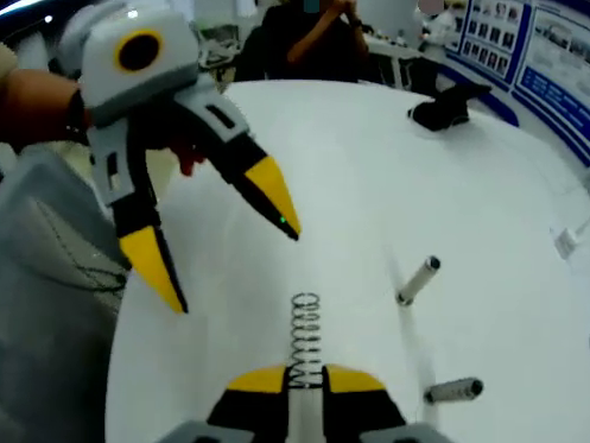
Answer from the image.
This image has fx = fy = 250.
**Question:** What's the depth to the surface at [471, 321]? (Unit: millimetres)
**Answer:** Looks like 172 mm.

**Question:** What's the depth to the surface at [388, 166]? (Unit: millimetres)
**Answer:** Looks like 315 mm.

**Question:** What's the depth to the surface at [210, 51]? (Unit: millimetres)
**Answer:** Looks like 1993 mm.

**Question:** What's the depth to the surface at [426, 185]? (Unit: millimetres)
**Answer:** Looks like 292 mm.

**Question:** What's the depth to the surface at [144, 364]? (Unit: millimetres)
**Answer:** Looks like 149 mm.

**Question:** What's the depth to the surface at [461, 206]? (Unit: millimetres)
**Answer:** Looks like 271 mm.

